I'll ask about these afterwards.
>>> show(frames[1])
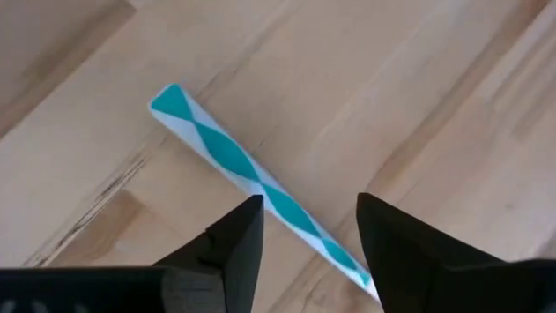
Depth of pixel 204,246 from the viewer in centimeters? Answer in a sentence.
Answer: In camera coordinates, pixel 204,246 has a depth of 6.5 cm.
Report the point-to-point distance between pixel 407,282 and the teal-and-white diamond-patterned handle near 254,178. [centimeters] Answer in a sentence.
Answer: The straight-line distance between pixel 407,282 and the teal-and-white diamond-patterned handle near 254,178 is 6.8 cm.
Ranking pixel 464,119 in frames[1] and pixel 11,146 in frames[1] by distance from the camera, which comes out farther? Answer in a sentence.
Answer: Checking pixel 464,119 in frames[1] against pixel 11,146 in frames[1], the farther from the camera turns out to be pixel 464,119 in frames[1].
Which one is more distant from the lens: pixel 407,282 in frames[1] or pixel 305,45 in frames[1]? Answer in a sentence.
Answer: Seen from the camera, of pixel 407,282 in frames[1] and pixel 305,45 in frames[1] the further one is pixel 305,45 in frames[1].
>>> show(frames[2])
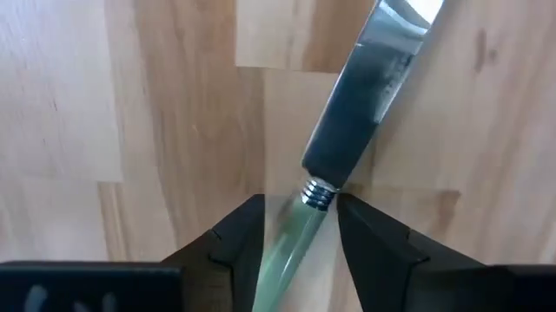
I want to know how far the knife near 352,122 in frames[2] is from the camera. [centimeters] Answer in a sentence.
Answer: The camera sees the knife near 352,122 in frames[2] at a depth of 9.7 cm.
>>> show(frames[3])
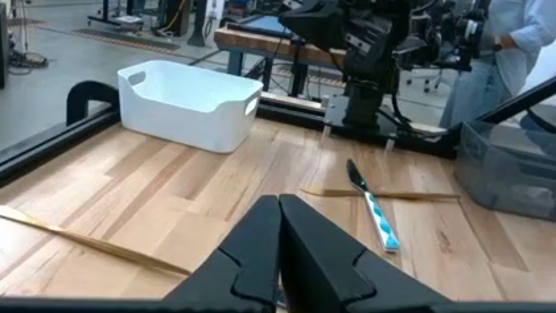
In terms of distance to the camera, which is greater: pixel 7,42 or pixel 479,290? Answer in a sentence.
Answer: Measured from the camera, the farther of pixel 7,42 and pixel 479,290 is pixel 7,42.
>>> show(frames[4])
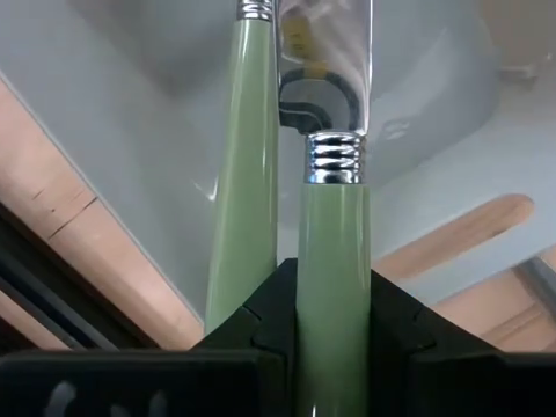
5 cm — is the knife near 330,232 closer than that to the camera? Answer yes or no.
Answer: no
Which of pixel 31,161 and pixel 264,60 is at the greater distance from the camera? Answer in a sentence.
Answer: Seen from the camera, of pixel 31,161 and pixel 264,60 the further one is pixel 31,161.
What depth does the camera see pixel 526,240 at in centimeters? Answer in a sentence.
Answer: The distance from the camera to pixel 526,240 is 17.8 cm.
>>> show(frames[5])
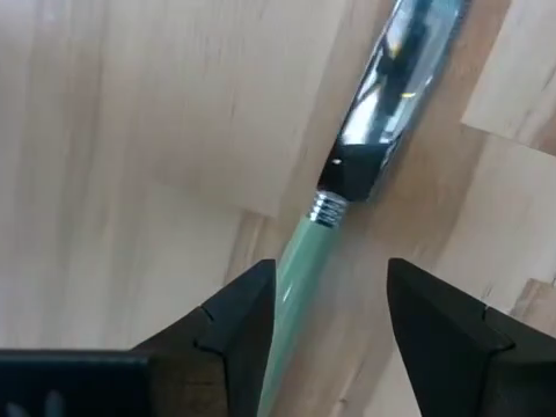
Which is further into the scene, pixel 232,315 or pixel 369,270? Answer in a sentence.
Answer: For pixel 232,315 versus pixel 369,270, the deeper object is pixel 369,270.
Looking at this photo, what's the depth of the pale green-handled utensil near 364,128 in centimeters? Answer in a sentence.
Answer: Looking through the camera, the pale green-handled utensil near 364,128 is about 11.5 cm away.
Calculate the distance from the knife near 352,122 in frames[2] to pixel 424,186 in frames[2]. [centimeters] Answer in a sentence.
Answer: The straight-line distance between the knife near 352,122 in frames[2] and pixel 424,186 in frames[2] is 4.1 cm.
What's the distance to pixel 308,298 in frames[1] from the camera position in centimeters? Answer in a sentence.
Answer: Pixel 308,298 in frames[1] sits 12.9 cm from the camera.
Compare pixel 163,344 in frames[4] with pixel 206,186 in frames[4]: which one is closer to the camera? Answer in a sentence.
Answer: Between pixel 163,344 in frames[4] and pixel 206,186 in frames[4], the lens is nearest to pixel 206,186 in frames[4].
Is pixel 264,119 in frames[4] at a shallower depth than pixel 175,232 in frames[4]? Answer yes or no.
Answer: yes
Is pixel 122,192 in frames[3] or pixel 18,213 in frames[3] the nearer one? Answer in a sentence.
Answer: Measured from the camera, the closer of pixel 122,192 in frames[3] and pixel 18,213 in frames[3] is pixel 18,213 in frames[3].
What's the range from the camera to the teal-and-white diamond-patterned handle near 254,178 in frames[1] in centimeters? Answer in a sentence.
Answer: Along the camera's viewing axis, the teal-and-white diamond-patterned handle near 254,178 in frames[1] is 11.9 cm out.
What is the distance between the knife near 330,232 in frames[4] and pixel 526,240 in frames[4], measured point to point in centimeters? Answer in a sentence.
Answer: Measured in 3D, the distance from the knife near 330,232 in frames[4] to pixel 526,240 in frames[4] is 15.5 cm.
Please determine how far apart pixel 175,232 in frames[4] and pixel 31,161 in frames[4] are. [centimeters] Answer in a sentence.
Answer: The actual distance between pixel 175,232 in frames[4] and pixel 31,161 in frames[4] is close to 7.4 cm.
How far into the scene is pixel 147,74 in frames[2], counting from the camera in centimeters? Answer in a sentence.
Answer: Pixel 147,74 in frames[2] is at a depth of 10.0 cm.
